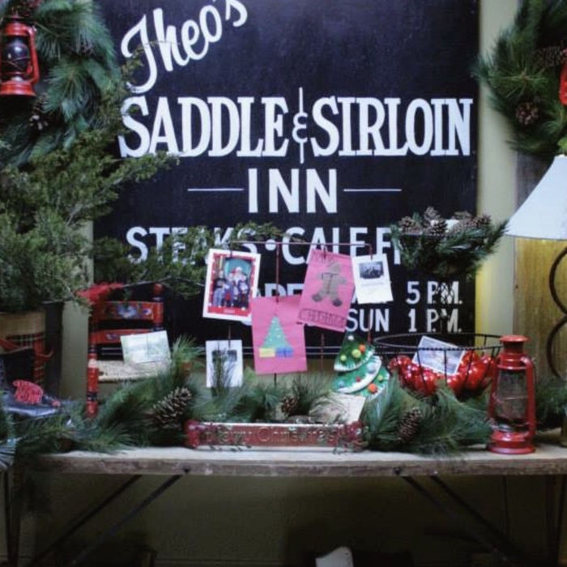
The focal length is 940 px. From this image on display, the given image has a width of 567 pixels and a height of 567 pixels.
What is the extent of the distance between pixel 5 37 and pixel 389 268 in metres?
1.19

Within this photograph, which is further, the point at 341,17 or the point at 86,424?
the point at 341,17

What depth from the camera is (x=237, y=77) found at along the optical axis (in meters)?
2.62

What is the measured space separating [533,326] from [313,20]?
104 centimetres

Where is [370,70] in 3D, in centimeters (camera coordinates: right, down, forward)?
(24, -59, 262)

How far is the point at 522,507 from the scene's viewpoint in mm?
2729

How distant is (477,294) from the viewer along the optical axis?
2.66m

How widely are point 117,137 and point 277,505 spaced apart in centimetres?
114

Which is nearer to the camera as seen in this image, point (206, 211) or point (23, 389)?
point (23, 389)

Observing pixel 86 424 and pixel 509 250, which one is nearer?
pixel 86 424

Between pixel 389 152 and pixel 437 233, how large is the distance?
0.40 m

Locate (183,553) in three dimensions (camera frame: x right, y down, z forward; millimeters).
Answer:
(-290, 784, 2736)

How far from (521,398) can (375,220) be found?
71 centimetres

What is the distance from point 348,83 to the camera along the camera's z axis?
2625mm

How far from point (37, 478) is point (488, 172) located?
4.78 ft

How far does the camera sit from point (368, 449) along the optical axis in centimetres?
218

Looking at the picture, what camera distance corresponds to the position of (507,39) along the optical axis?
8.37 ft

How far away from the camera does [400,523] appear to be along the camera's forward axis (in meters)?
2.74

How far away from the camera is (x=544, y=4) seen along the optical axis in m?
2.53

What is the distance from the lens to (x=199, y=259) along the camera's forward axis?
250cm

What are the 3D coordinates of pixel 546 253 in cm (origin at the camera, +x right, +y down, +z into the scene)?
(73, -8, 261)
